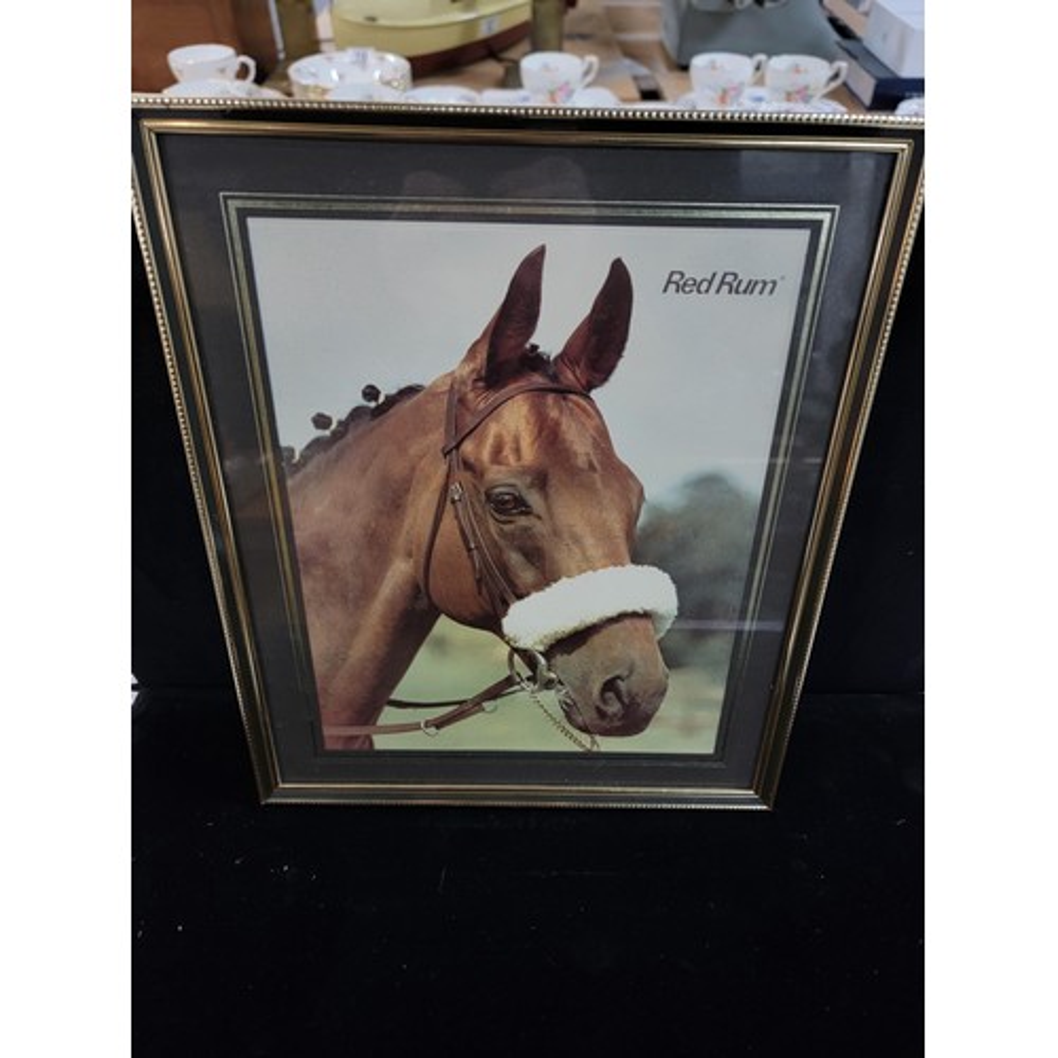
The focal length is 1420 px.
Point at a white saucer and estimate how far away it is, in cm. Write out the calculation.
Position in the image: (221, 89)
Edge pixels: (163, 89), (286, 96)
Size in the image = sqrt((286 - 163)^2 + (96 - 89)^2) = 123 px
Actual size ≈ 13.5 cm
Depth = focal length * actual size / size in the image = 1420 * 13.5 / 123 = 155.9 cm
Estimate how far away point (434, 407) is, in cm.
163.4
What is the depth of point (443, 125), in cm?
146.3
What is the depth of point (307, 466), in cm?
167.5
